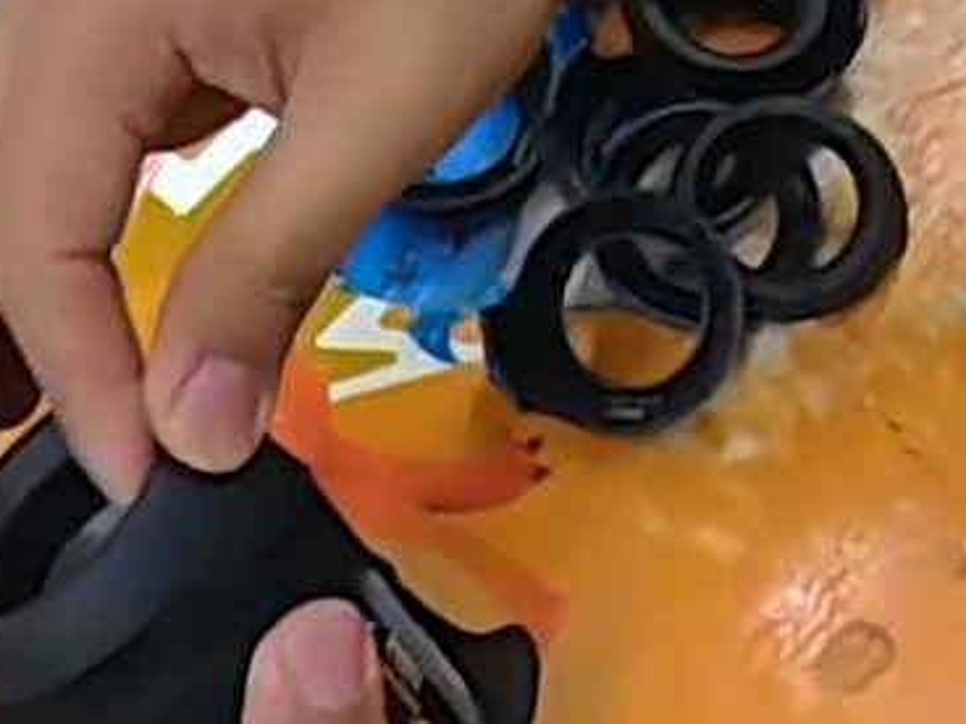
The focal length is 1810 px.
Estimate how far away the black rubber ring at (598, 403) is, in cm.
47.1
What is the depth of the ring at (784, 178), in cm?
48.5
